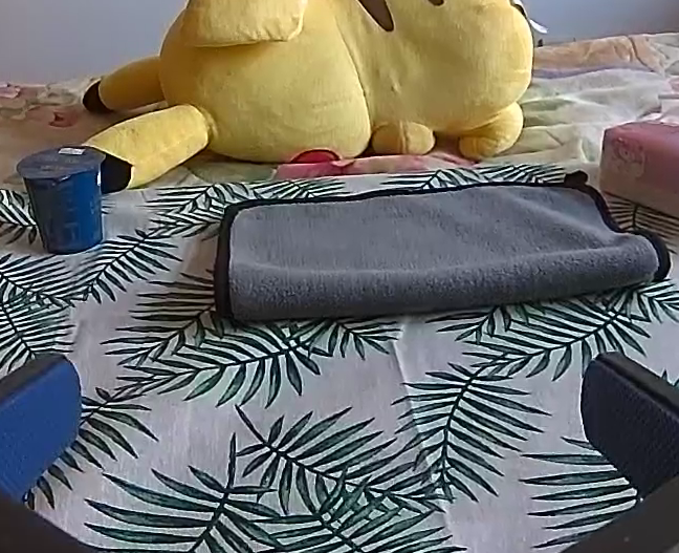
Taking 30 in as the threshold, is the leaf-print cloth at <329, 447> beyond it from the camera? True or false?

false

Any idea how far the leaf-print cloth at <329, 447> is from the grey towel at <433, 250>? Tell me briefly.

About 7.7 in, straight-line.

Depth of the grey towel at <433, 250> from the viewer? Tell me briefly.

Estimated at 20.7 in.

